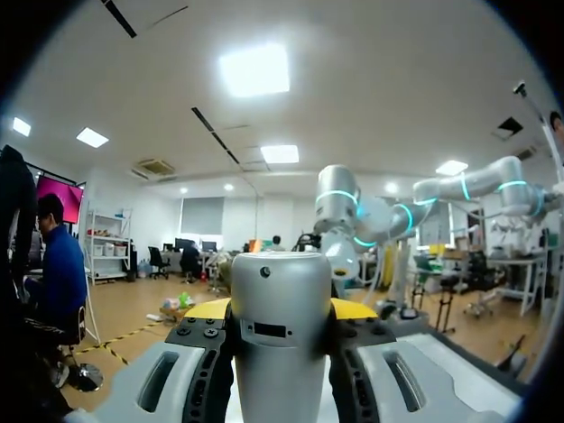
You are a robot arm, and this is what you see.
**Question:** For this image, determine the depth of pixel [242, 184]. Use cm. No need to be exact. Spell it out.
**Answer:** Four hundred fifty-six centimetres

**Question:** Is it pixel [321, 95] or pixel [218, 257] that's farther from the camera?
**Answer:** Pixel [218, 257]

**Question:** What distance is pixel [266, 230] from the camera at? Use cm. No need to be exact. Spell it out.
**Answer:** Five hundred seventeen centimetres

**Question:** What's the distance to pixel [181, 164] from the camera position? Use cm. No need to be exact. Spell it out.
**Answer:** Three hundred fifty-two centimetres

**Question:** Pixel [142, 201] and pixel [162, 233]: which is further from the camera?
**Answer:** Pixel [162, 233]

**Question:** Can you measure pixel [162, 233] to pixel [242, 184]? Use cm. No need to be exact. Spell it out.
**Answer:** Two hundred eighty-three centimetres

